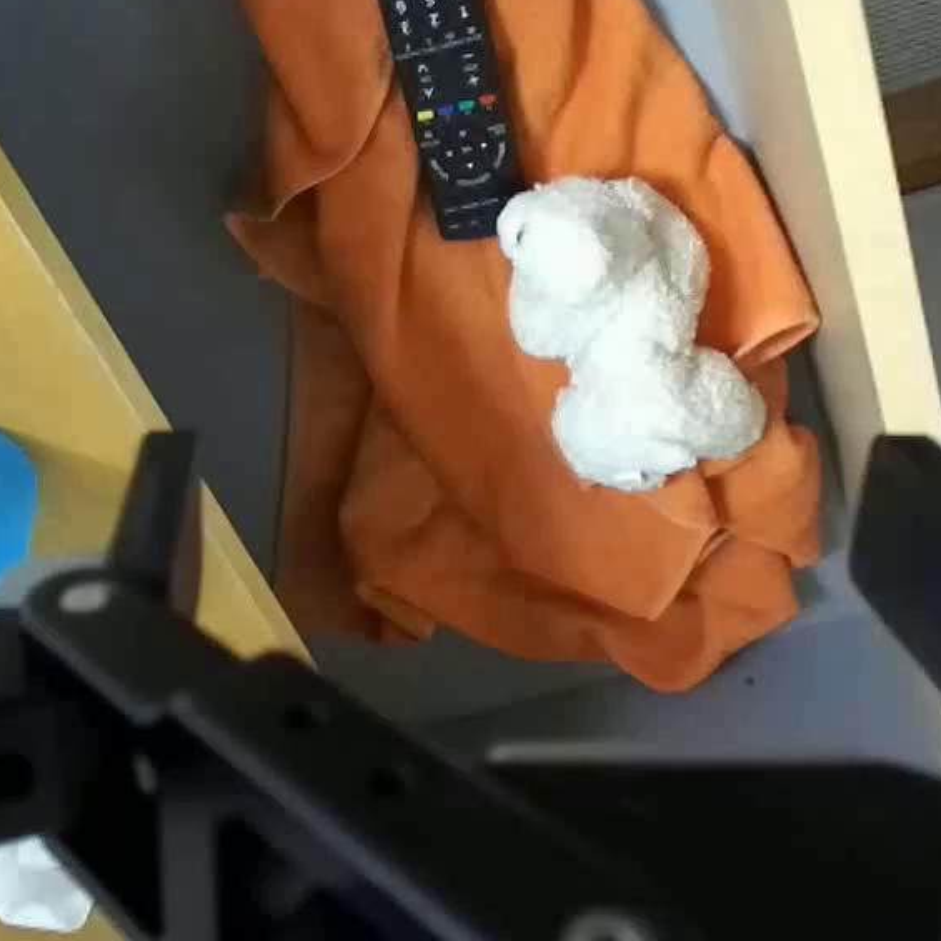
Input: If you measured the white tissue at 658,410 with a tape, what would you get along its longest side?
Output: 0.160 meters or so.
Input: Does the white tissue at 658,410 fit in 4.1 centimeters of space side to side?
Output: no
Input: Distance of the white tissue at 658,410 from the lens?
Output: It's about 0.611 meters away.
